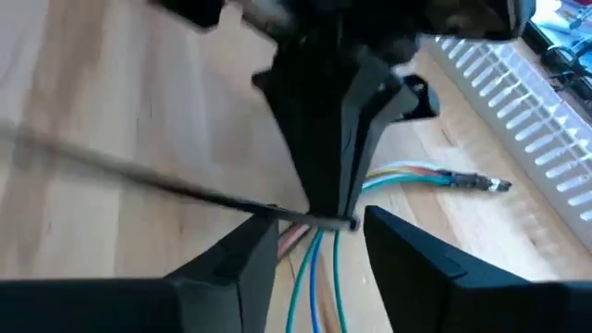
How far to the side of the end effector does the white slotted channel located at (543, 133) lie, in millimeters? 210 mm right
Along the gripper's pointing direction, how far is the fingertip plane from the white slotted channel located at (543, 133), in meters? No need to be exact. 0.16 m
